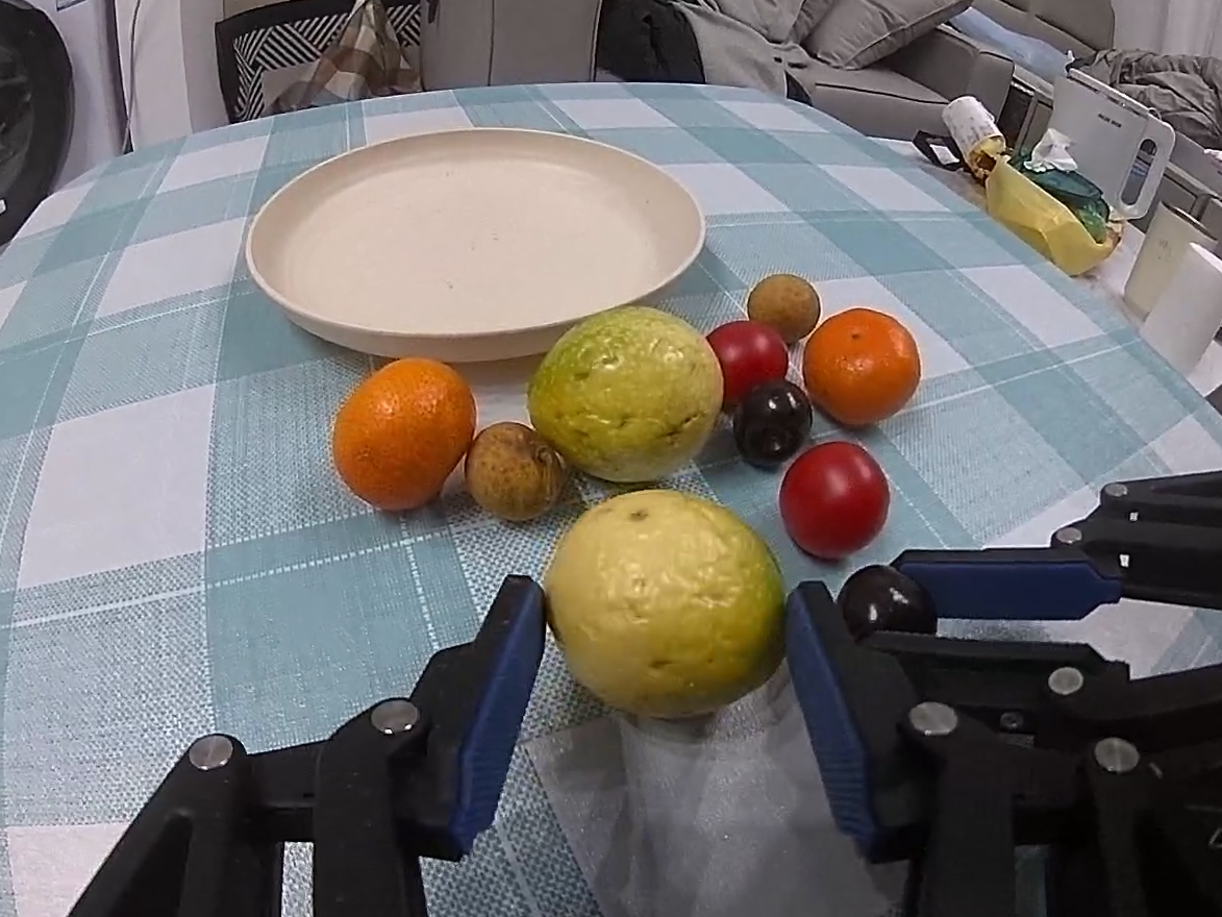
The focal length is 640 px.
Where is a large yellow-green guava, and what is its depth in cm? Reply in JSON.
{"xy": [664, 600], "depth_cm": 11.0}
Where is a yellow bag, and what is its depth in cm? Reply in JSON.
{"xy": [1047, 213], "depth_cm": 58.1}
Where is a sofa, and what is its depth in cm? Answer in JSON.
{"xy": [515, 21], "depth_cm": 82.0}
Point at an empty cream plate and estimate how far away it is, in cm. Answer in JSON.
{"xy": [474, 254], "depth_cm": 26.4}
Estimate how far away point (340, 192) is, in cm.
27.7
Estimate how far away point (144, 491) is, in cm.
15.4
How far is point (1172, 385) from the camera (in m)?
0.299
